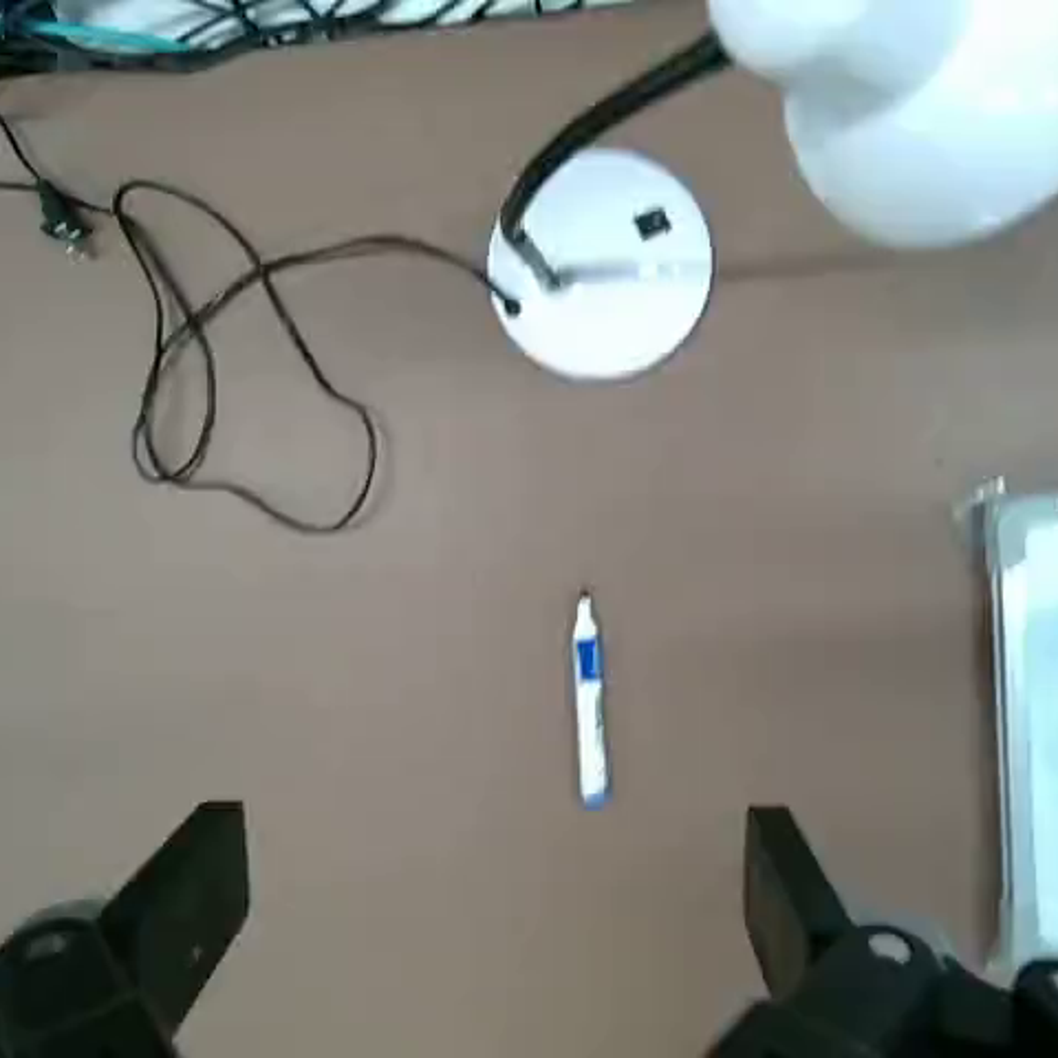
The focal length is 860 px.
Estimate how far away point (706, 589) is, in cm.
54.2
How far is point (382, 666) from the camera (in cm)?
56.0
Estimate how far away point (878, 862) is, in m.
0.539
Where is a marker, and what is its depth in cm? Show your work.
Pixel: (594, 772)
Edges: (583, 594), (595, 807)
Size in the image = √((595 - 583)² + (807 - 594)²) = 213 px
Physical size ≈ 13.5 cm
Depth = focal length × physical size / size in the image = 860 × 13.5 / 213 = 54.5 cm
